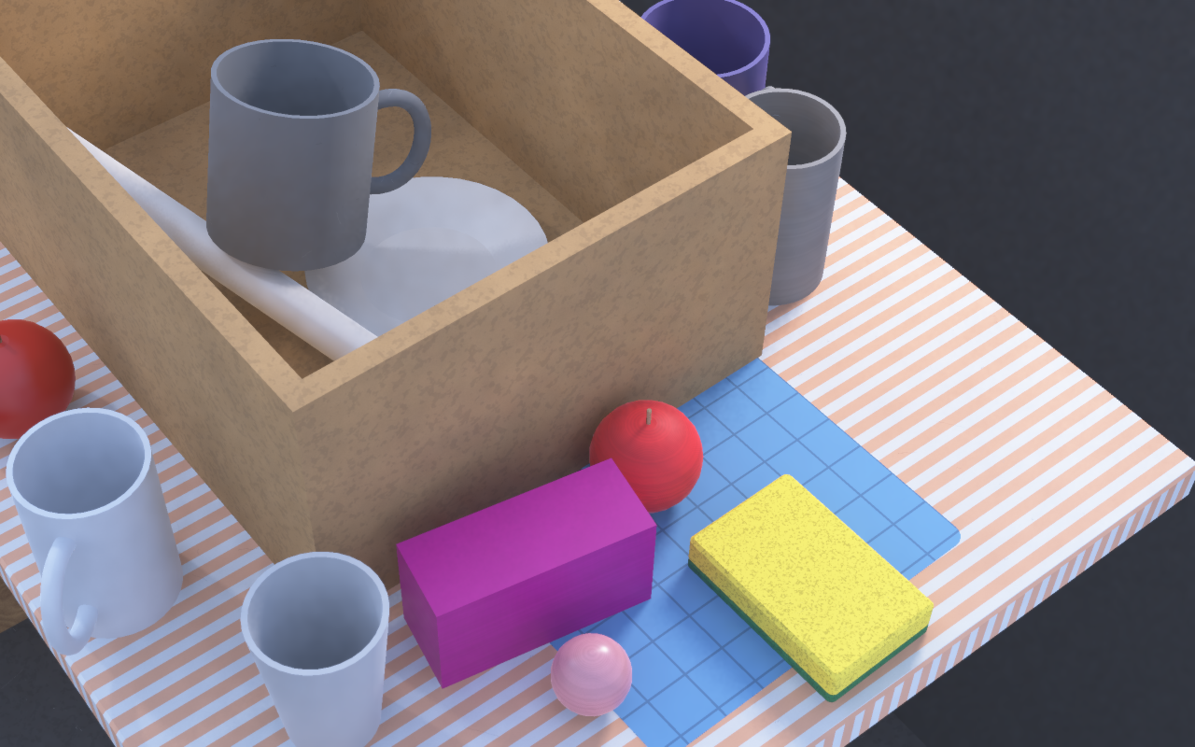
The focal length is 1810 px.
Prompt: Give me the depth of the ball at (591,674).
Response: roughly 33.8in

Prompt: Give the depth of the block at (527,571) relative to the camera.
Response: roughly 34.0in

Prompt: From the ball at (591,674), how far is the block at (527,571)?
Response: roughly 2.3in

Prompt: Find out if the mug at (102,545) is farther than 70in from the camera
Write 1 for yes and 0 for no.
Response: 0

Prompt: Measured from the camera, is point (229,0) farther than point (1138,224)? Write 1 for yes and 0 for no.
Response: 0

